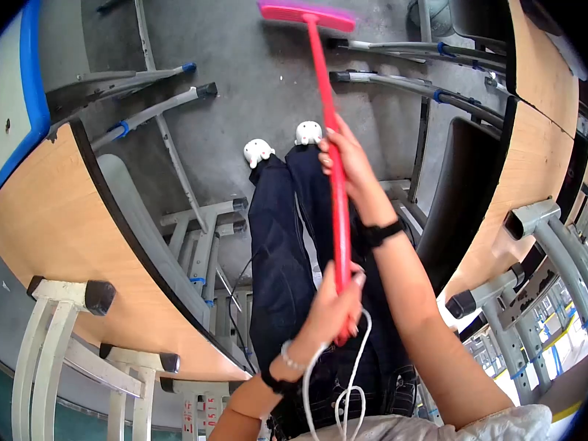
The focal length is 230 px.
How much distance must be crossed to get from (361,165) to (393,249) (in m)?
0.127

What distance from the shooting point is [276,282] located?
0.512 meters

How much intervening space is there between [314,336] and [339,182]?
0.706 ft

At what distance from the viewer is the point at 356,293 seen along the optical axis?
27.6 centimetres

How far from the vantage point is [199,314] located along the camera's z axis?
1.519 ft

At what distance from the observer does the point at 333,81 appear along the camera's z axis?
2.393 ft

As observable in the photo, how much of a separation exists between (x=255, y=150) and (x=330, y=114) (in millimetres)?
517

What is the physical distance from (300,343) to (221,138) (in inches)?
31.69

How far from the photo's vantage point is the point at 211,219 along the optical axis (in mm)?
907

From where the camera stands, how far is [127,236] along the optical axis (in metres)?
0.193

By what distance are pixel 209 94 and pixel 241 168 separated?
34.6 cm

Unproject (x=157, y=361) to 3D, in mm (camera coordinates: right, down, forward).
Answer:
(-302, 313, 363)

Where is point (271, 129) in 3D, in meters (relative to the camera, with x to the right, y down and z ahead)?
(-0.084, -0.363, 0.851)

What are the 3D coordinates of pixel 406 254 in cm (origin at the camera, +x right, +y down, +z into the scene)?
(15.9, 4.5, 28.8)

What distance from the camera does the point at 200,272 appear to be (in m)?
0.699

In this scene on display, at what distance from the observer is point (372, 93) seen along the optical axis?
787 mm

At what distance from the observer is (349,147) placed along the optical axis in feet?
1.038
